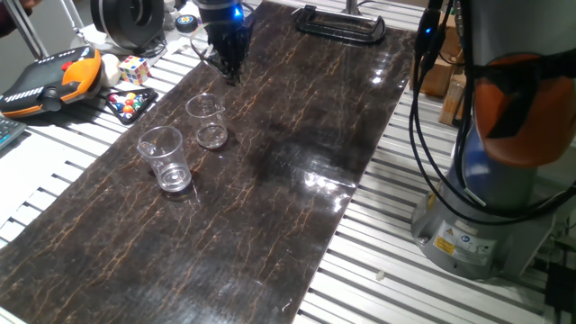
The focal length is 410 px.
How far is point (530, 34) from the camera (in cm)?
44.5
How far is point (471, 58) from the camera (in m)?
0.51
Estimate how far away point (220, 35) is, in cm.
73.8
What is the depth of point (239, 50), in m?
0.79
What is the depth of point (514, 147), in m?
0.49
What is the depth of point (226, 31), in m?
0.72
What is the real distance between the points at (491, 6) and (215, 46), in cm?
45.6
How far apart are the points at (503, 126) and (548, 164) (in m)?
0.07
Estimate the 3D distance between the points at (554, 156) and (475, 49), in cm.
15.6
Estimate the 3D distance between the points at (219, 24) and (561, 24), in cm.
50.0
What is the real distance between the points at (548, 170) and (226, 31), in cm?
53.3
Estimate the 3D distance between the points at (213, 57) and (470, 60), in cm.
43.9
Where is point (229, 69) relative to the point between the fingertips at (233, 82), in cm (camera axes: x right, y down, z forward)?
-0.1, -1.6, -4.6
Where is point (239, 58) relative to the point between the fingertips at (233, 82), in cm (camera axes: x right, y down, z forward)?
1.7, -4.1, -3.4
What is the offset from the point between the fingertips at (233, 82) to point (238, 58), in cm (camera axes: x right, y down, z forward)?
1.4, -4.0, -3.9
